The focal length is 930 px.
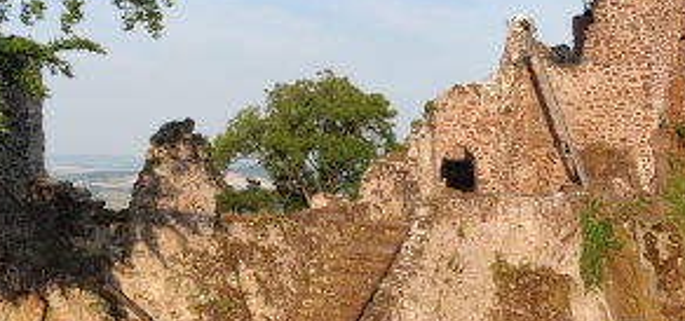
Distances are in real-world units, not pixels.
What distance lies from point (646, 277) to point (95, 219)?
43.3 feet

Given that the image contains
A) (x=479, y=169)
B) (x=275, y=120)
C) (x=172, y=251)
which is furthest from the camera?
(x=275, y=120)

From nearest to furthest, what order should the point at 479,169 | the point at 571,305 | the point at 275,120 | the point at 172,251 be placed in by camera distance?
the point at 172,251
the point at 571,305
the point at 479,169
the point at 275,120

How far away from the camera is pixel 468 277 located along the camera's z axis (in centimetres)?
1894

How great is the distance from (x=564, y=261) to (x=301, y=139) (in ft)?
71.3

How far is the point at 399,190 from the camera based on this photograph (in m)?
20.2

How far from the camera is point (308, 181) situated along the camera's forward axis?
43030mm

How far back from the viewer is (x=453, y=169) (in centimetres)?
2827

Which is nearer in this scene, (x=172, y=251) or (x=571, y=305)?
(x=172, y=251)

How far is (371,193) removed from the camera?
2016cm

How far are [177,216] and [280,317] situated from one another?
274 centimetres

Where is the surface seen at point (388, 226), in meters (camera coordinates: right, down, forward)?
(0.94, 1.35, 19.38)

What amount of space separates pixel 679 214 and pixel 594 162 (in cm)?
250

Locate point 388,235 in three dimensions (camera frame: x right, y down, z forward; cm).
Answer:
(93, 152, 1911)

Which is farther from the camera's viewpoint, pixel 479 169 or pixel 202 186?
pixel 479 169

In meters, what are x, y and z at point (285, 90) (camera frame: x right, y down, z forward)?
(-2.71, -3.32, 43.66)

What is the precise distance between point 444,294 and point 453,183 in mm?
10278

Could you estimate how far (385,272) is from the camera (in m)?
16.7

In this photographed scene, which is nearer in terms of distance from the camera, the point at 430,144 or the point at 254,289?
the point at 254,289

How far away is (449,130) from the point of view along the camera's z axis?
24.9m

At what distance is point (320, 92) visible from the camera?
143 feet

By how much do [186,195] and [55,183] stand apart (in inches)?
117

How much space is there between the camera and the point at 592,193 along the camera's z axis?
23377 millimetres
